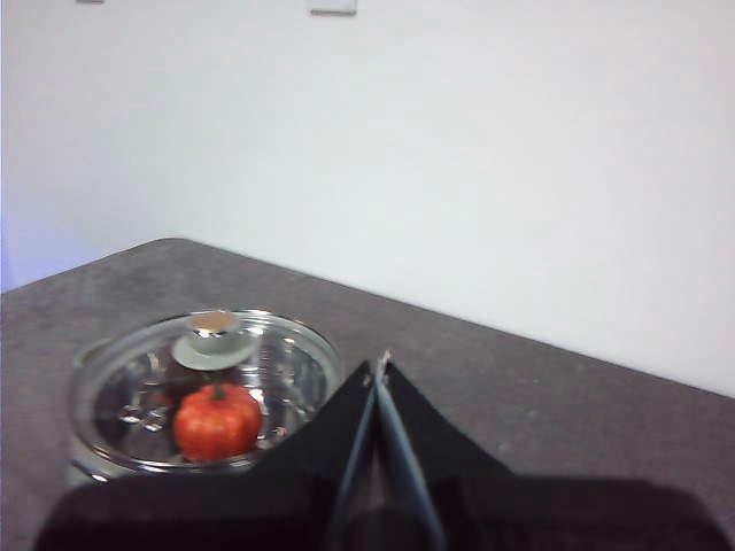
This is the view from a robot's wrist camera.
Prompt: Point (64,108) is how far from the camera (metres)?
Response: 1.179 m from the camera.

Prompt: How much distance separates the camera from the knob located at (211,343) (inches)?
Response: 17.7 in or so.

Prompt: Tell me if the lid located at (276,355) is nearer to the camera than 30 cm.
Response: no

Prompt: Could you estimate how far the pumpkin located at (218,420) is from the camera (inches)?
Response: Around 18.9 in.

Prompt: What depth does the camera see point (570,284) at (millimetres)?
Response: 808 mm.

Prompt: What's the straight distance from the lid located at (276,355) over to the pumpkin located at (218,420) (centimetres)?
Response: Roughly 10.0 cm in a straight line.

